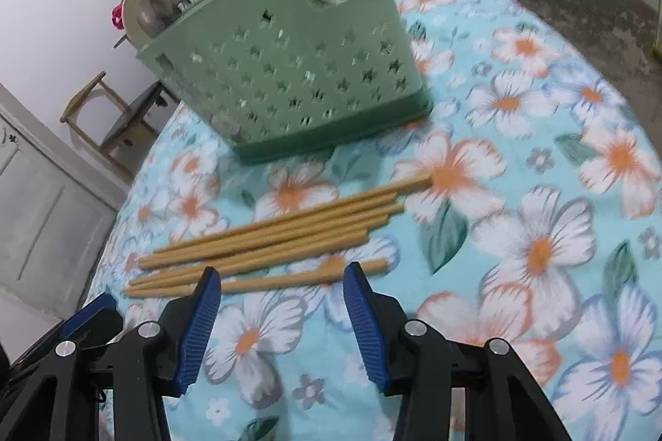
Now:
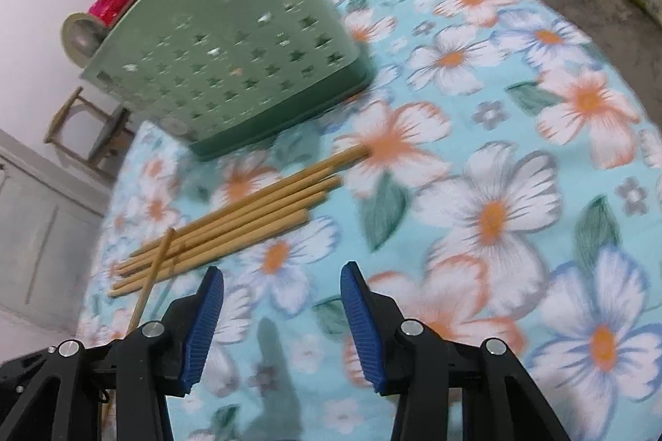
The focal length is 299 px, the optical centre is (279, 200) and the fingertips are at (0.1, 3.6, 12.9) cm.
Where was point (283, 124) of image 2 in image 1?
[340, 140]
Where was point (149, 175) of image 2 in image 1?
[183, 171]
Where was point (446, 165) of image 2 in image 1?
[501, 201]
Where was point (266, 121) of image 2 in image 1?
[323, 134]
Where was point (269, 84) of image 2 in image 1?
[336, 98]
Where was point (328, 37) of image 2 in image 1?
[400, 63]
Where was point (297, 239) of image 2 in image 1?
[355, 256]
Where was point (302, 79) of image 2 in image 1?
[368, 99]
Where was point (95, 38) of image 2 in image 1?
[160, 19]
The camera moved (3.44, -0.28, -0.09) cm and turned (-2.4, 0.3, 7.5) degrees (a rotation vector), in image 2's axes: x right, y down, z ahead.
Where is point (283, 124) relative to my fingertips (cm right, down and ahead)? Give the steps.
Same point in image 1: (340, 140)
Lens distortion: small
Corrected for the turn = (340, 140) rotated by (2.4, -0.3, -7.5) degrees = (330, 120)
Shift in x = 330 - 283 = 47 px
Pixels from centre = 330 - 279 = 51 px
Depth = (focal length · move right - pixels from centre · move ahead) / shift = (299 · 3.44 - 51 · (-0.09)) / 47 = (1028.56 - (-4.59)) / 47 = 1033.15 / 47 = 22.0 cm
Right of the camera = (x - centre x) · depth / focal length = (283 - 279) · 22.0 / 299 = 0.3 cm
Down from the camera = (y - centre y) · depth / focal length = (124 - 200) · 22.0 / 299 = -5.6 cm
Offset = (right, down, depth) - fingertips = (0.3, -5.6, 22.0) - (0.1, 3.6, 12.9) = (0.2, -9.2, 9.1) cm
Between the fingers? no
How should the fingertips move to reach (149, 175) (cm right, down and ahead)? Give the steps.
Same point in image 1: (183, 171)
Lens distortion: too large to triangulate
Estimated depth ≈ 30.3 cm
Right of the camera ≈ -14.1 cm
Down from the camera ≈ -2.7 cm
Offset = (right, down, depth) - fingertips = (-14.1, -2.7, 30.3) - (0.1, 3.6, 12.9) = (-14.2, -6.3, 17.4) cm
Between the fingers? no
